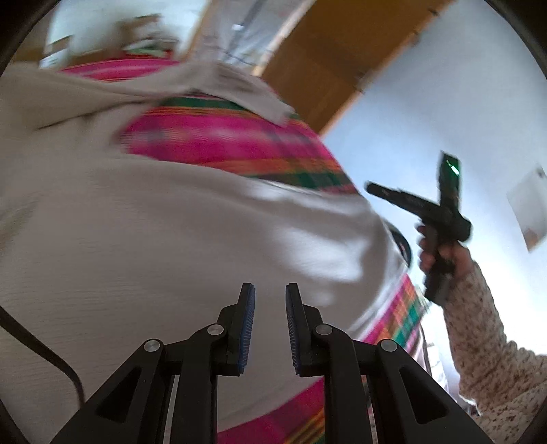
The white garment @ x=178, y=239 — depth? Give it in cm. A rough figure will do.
The depth is 16 centimeters.
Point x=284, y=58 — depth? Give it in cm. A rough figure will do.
The depth is 129 centimeters.
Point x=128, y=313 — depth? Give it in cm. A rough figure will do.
The depth is 11 centimeters.
